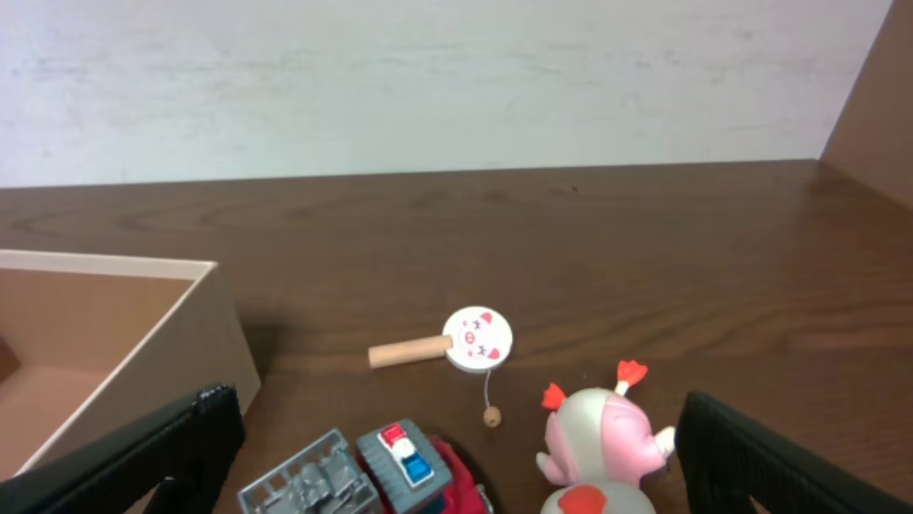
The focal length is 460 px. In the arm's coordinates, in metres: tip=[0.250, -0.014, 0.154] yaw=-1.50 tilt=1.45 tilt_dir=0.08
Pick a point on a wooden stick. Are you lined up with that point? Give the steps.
Wooden stick: pixel (425, 349)
Spot straight below the gripper: below the image
Error right in the image ≈ -0.028 m
Error up in the image ≈ 0.179 m
Image right, in the arm's axes = (cos(yaw), sin(yaw)) = (cos(-1.50), sin(-1.50)) = (0.071, -0.997)
Image up, in the arm's axes = (-sin(yaw), cos(yaw)) = (0.997, 0.071)
Move = error right · image right + error up · image up = -0.028 · (0.071, -0.997) + 0.179 · (0.997, 0.071) = (0.176, 0.041) m
Goal = tip + move = (0.250, -0.014) + (0.176, 0.041) = (0.426, 0.027) m
Length of the move = √(0.176² + 0.041²) = 0.181 m
Lined up (within 0.02 m)? 0.181 ≥ 0.02, so no
